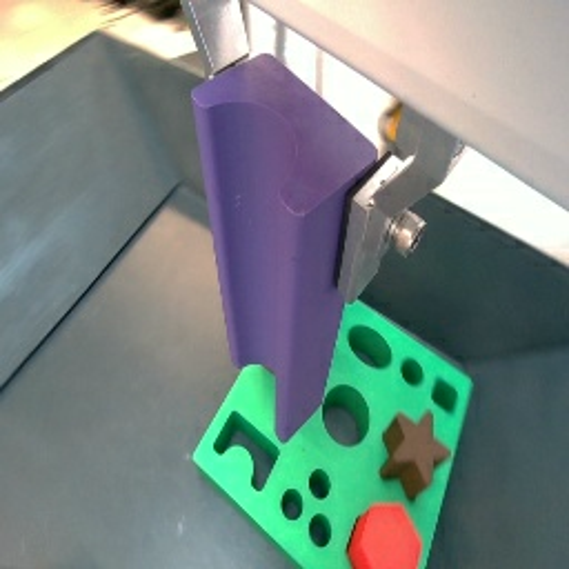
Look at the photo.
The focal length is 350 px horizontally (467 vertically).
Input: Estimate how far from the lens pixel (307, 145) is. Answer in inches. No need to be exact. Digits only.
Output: 5
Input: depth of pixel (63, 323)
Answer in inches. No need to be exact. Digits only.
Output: 19
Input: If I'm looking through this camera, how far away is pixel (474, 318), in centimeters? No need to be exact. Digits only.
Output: 43
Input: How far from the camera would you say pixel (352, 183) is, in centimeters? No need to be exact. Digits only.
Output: 11
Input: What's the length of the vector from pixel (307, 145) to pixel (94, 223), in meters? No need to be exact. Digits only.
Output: 0.48
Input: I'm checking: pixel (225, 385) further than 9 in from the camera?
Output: yes
